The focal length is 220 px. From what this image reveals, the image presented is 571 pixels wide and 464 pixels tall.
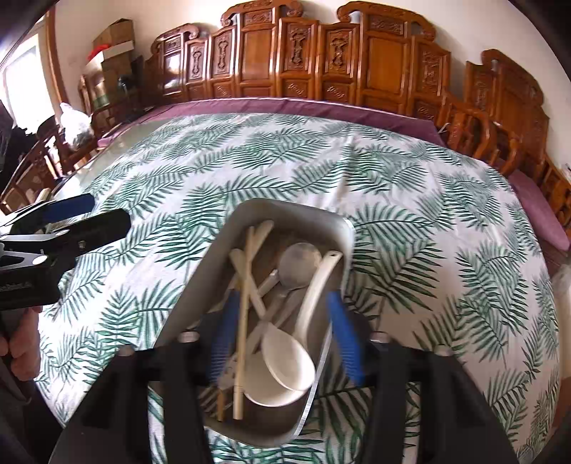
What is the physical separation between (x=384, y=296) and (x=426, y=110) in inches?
43.61

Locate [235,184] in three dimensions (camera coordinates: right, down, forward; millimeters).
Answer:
(-76, -89, 332)

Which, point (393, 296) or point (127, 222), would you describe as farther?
point (393, 296)

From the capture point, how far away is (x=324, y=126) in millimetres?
466

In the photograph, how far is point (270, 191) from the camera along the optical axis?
1.037ft

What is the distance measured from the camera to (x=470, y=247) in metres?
0.24

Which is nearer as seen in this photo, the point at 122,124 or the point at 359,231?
the point at 359,231

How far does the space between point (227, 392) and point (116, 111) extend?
185.7 cm

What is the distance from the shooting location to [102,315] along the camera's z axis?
195 millimetres

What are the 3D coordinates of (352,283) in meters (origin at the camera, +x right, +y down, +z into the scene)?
(0.072, 0.045, 0.219)

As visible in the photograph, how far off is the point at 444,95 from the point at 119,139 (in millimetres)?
1473

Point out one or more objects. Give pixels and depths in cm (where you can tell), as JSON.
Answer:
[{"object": "white ceramic spoon", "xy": [289, 357], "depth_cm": 15.9}, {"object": "pale chopstick", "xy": [242, 332]}, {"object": "grey tray", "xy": [200, 281], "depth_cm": 18.1}, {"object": "metal spoon", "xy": [299, 264], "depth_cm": 21.8}]

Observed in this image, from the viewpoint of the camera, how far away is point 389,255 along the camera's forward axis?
9.38 inches

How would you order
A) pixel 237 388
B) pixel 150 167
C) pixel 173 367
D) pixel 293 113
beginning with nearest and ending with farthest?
pixel 173 367
pixel 237 388
pixel 150 167
pixel 293 113

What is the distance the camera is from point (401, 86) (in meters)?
0.77

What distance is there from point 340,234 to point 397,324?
108 mm

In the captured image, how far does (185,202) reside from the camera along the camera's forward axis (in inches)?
12.32

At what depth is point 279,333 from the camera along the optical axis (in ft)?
0.58
